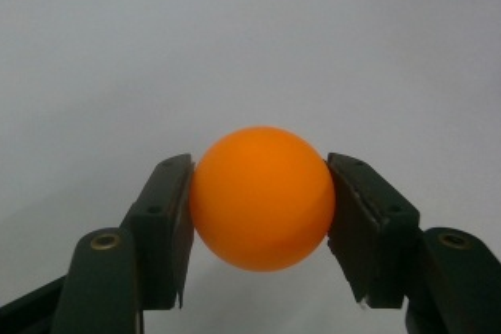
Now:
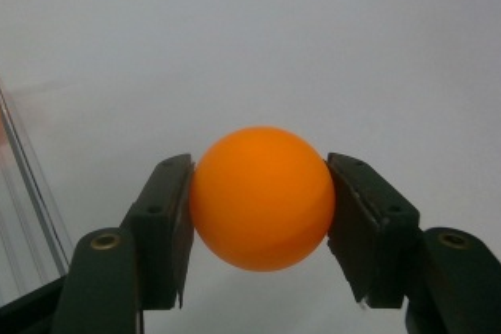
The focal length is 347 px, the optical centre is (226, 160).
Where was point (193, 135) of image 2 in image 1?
[97, 144]
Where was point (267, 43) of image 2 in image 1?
[198, 27]
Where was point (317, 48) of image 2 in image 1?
[258, 31]
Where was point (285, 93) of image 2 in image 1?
[218, 85]
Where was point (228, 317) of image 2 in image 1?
out of view
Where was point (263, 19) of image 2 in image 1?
[194, 0]
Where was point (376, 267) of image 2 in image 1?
on the gripper
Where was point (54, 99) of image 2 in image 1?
out of view
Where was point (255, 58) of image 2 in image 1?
[182, 44]
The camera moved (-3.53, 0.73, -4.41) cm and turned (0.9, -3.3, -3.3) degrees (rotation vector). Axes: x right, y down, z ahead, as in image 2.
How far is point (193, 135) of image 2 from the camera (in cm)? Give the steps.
In image 1: (97, 144)
Lens distortion: small
Corrected for the turn = (97, 144) rotated by (-0.9, 3.3, 3.3) degrees = (120, 143)
Shift in x = 120 − 193 = -73 px
Pixels from centre = 120 − 226 = -106 px
Depth = (focal length × move right − pixels from centre × move ahead) ÷ shift = (347 × (-3.53) − (-106) × (-4.41)) ÷ (-73) = (-1224.91 − 467.46) ÷ (-73) = -1692.37 ÷ (-73) = 23.2 cm
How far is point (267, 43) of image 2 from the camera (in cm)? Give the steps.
In image 1: (198, 27)
Lens distortion: small
Corrected for the turn = (198, 27) rotated by (-0.9, 3.3, 3.3) degrees = (226, 33)
Shift in x = 226 − 267 = -41 px
Pixels from centre = 226 − 226 = 0 px
Depth = (focal length × move right − pixels from centre × move ahead) ÷ shift = (347 × (-3.53) − 0 × (-4.41)) ÷ (-41) = (-1224.91 − 0) ÷ (-41) = -1224.91 ÷ (-41) = 29.9 cm
